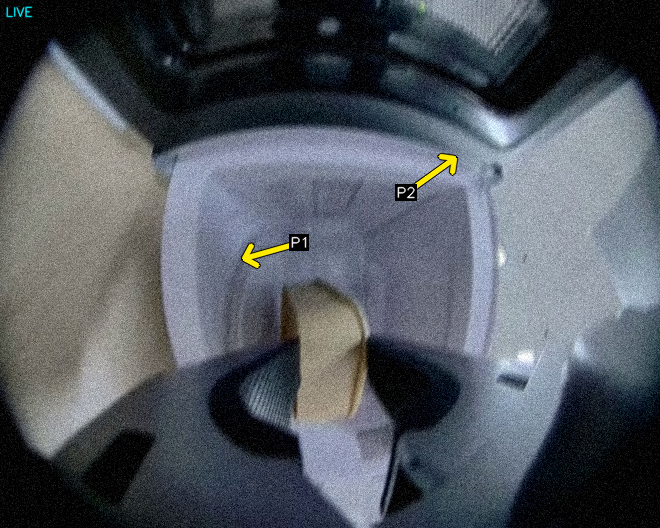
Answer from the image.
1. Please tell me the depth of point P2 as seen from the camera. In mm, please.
75
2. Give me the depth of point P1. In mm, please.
132
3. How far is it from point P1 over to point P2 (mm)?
183
